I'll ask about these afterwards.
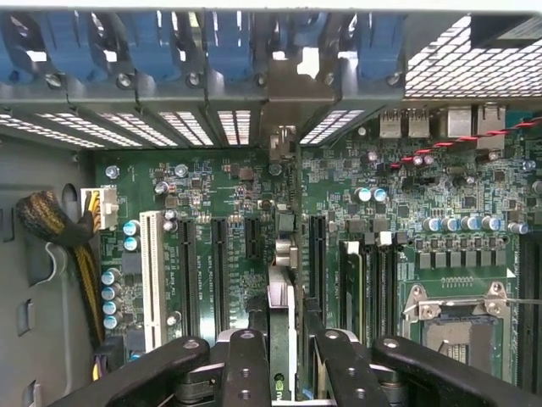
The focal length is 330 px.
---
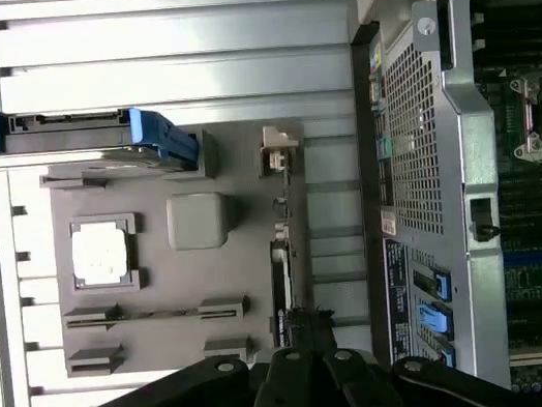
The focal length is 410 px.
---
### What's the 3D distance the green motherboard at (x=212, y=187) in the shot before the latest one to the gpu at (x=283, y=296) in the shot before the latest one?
Looks like 3.7 inches.

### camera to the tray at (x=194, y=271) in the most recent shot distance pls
Maybe 13.7 inches.

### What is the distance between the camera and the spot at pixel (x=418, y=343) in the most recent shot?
Roughly 12.4 inches.

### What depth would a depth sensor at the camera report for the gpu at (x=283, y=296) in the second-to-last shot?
Roughly 5.4 inches.

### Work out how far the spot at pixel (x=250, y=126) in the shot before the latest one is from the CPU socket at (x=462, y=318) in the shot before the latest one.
Roughly 7.4 inches.

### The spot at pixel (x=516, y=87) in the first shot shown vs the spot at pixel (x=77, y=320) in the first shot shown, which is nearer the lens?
The spot at pixel (x=516, y=87) in the first shot shown, I think.

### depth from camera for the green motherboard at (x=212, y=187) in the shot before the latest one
About 8.1 inches from the camera.

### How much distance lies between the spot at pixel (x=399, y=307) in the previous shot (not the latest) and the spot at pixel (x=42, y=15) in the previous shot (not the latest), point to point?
~8.9 inches

